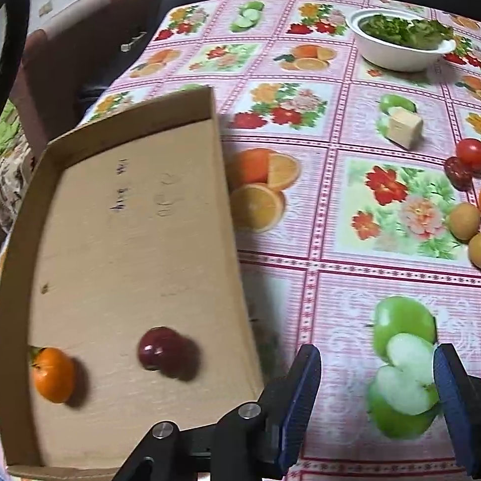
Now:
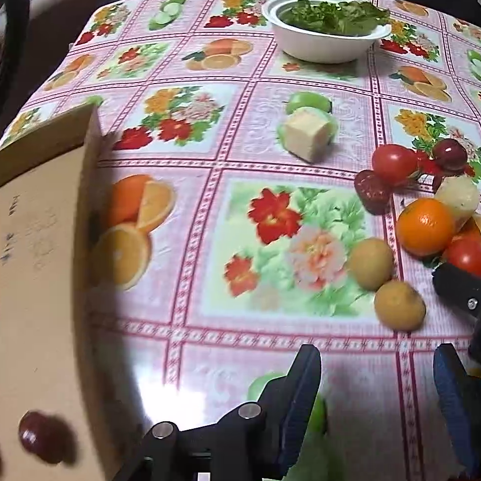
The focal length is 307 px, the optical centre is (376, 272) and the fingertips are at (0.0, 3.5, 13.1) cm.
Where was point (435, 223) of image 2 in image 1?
out of view
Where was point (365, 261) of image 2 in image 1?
[462, 218]
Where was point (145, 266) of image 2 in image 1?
[280, 216]
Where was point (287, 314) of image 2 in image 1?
[404, 255]
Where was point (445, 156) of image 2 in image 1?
out of view
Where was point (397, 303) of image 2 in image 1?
out of view
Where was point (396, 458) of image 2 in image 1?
out of view
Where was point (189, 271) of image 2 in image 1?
[322, 221]
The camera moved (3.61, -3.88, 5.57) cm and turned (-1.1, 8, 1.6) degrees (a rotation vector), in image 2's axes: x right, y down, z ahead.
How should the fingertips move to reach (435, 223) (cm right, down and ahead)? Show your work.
Match in image 1: out of view, so can't triangulate
Estimated depth ~ 17.5 cm
Right of the camera ~ 3.5 cm
Down from the camera ~ -2.9 cm
From the fingertips = (right, down, depth) - fingertips = (3.5, -2.9, 17.5) - (0.0, 3.5, 13.1) = (3.5, -6.4, 4.4) cm
Between the fingers? no
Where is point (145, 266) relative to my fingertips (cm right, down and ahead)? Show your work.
Match in image 1: (280, 216)
Lens distortion: too large to triangulate
Estimated depth ~ 14.1 cm
Right of the camera ~ -13.3 cm
Down from the camera ~ -0.3 cm
From the fingertips = (right, down, depth) - fingertips = (-13.3, -0.3, 14.1) - (0.0, 3.5, 13.1) = (-13.3, -3.8, 1.0) cm
Between the fingers? no
